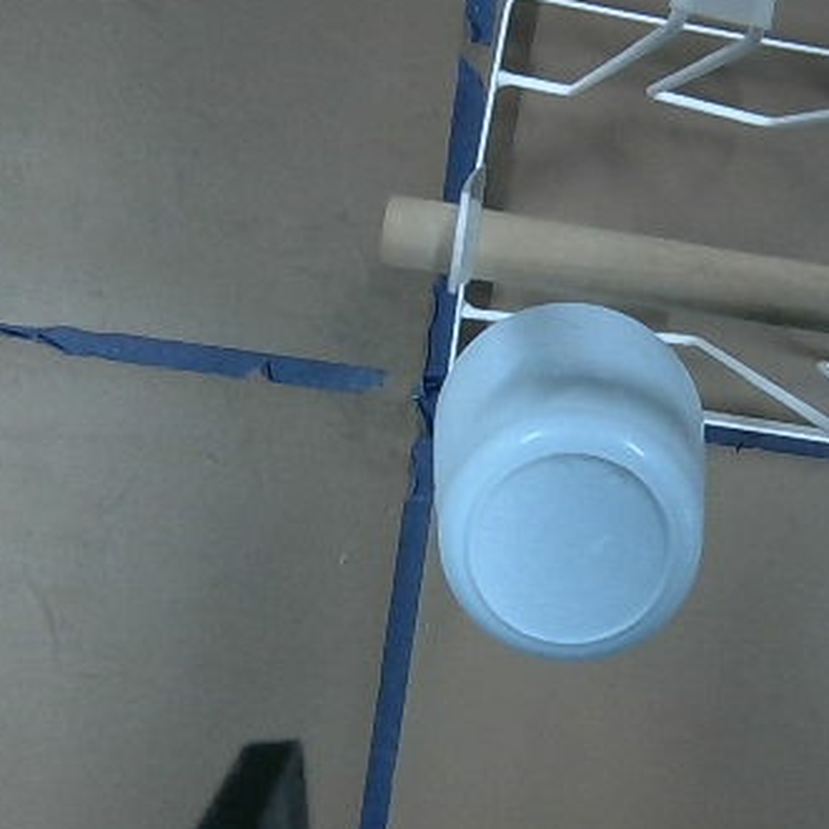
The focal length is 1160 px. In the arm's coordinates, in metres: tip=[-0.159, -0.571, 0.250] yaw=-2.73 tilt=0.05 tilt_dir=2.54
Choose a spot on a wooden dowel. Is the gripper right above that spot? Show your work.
Wooden dowel: at (582, 261)
Where the gripper would land: (617, 566)
Offset right in the image ≈ -0.006 m
Offset up in the image ≈ 0.066 m
Image right, in the arm's axes = (cos(yaw), sin(yaw)) = (cos(-2.73), sin(-2.73)) = (-0.916, -0.400)
Image up, in the arm's axes = (-sin(yaw), cos(yaw)) = (0.400, -0.916)
Move = offset right × image right + offset up × image up = -0.006 × (-0.916, -0.400) + 0.066 × (0.400, -0.916) = (0.032, -0.058) m
Target = tip + move = (-0.159, -0.571) + (0.032, -0.058) = (-0.127, -0.629) m
Distance to move = √(0.032² + (-0.058)²) = 0.066 m
Lined up (within 0.02 m)? 0.066 ≥ 0.02, so no
